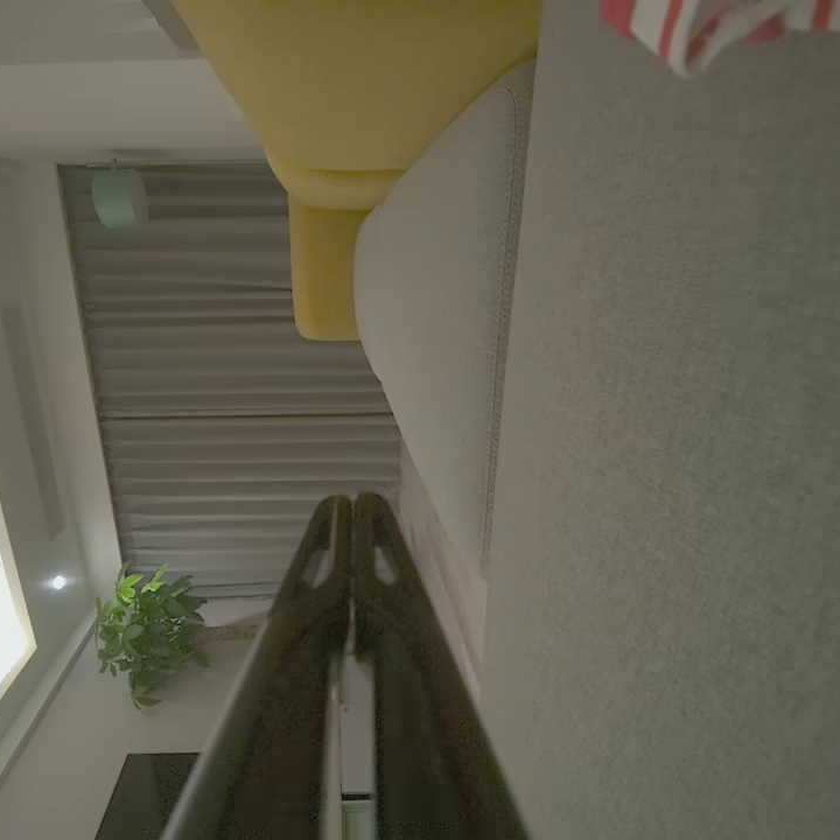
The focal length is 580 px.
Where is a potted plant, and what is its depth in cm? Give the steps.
Position in the image: (152, 620)
Edge pixels: (149, 580), (154, 704)
Size in the image = sqrt((154 - 149)^2 + (704 - 580)^2) = 124 px
Actual size: about 73.2 cm
Depth = focal length * actual size / size in the image = 580 * 73.2 / 124 = 342.4 cm
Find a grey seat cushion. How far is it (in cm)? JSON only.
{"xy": [442, 369], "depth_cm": 70.0}
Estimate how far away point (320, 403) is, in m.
3.85
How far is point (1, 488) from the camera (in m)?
3.29
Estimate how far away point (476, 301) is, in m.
0.59
